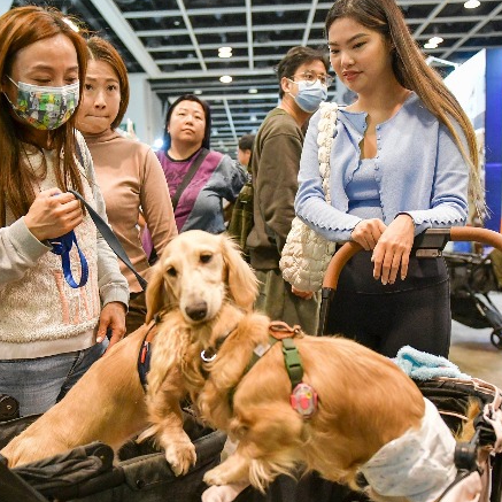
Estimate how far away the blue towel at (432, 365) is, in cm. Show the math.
Opposite edges: (396, 355), (470, 379)
Real size: about 17.8 cm
Apparent size = sqrt((470 - 396)^2 + (379 - 355)^2) = 78 px
Focal length: about 650 px
Depth = focal length * real size / apparent size = 650 * 17.8 / 78 = 148.3 cm
